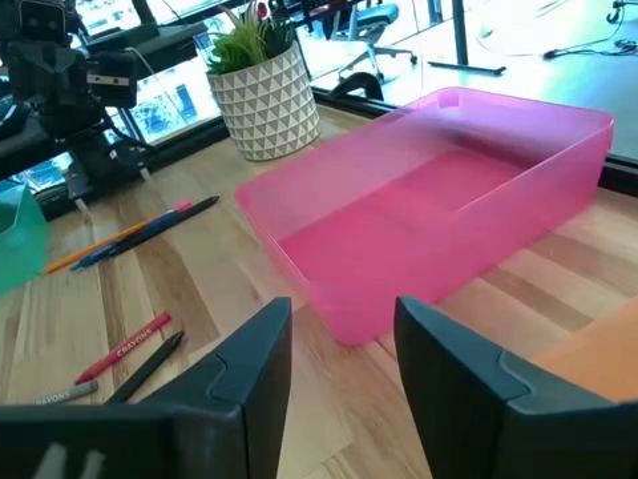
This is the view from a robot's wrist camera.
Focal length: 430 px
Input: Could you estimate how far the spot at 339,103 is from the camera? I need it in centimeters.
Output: approx. 69.7 cm
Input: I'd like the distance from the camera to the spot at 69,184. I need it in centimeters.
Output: approx. 67.9 cm
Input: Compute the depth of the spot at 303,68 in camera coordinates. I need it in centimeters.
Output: approx. 58.6 cm
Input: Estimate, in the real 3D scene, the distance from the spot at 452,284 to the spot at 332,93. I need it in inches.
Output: approx. 19.0 in
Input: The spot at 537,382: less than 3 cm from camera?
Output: no
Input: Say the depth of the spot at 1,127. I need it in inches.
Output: approx. 39.2 in
